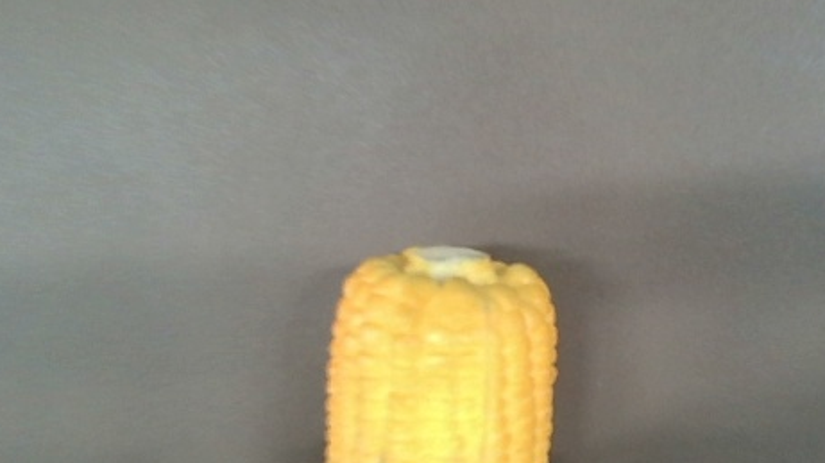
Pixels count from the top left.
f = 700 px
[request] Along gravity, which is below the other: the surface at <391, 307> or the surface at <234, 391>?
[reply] the surface at <234, 391>
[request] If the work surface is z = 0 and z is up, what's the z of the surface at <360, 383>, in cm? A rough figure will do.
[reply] 5 cm
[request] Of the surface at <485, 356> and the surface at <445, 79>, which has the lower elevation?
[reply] the surface at <445, 79>
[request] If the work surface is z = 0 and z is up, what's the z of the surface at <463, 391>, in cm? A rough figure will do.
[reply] 5 cm
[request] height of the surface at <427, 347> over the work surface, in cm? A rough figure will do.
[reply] 5 cm
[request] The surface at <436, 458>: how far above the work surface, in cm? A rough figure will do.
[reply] 5 cm
